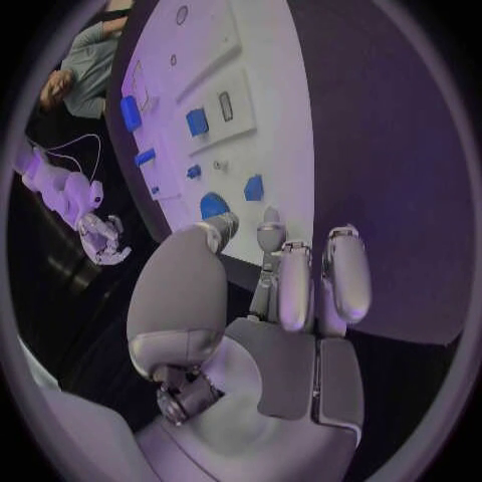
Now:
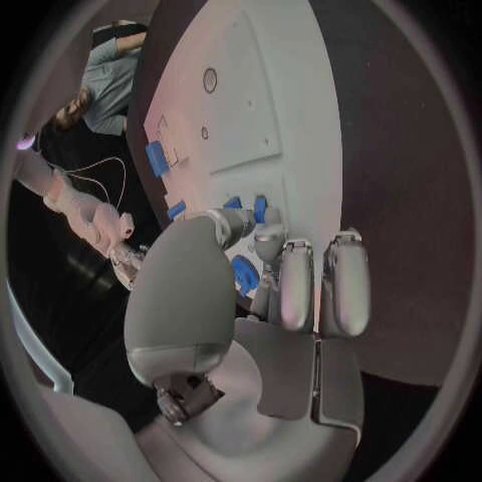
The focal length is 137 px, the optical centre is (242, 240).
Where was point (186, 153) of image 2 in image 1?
[156, 93]
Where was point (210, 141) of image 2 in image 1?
[178, 65]
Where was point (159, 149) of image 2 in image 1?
[132, 102]
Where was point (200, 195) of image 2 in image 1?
[168, 133]
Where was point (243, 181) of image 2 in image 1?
[207, 90]
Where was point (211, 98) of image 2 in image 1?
[181, 29]
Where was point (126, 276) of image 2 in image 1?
[92, 247]
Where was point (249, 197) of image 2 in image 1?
[212, 102]
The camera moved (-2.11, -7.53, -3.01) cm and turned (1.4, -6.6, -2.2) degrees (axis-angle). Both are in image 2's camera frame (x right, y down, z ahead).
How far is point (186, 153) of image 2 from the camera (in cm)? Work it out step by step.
Same point in image 1: (156, 93)
Lens distortion: too large to triangulate
Estimated depth ≈ 18.7 cm
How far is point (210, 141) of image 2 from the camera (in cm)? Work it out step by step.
Same point in image 1: (178, 65)
Lens distortion: too large to triangulate
Estimated depth ≈ 14.3 cm
